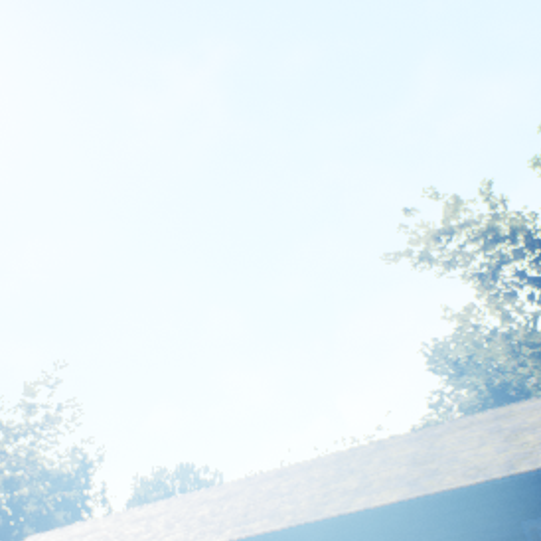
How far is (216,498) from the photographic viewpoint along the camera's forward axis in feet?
62.9

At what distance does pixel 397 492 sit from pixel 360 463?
4.04m

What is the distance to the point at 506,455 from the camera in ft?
46.2

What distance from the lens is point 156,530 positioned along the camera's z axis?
57.1ft

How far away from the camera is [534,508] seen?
13.5 metres

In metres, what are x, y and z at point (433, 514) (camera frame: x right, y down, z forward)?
(3.60, 5.60, 14.09)

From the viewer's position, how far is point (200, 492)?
20971 millimetres

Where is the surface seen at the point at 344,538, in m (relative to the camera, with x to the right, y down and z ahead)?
(1.71, 6.46, 14.53)

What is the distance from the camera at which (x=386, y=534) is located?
1426 cm

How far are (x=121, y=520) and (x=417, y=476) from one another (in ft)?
36.9

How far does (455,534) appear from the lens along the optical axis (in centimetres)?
1380

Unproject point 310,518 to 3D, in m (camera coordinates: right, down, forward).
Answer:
(0.87, 5.70, 13.83)

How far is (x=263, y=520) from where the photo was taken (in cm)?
1489

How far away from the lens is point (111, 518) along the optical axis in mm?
21552
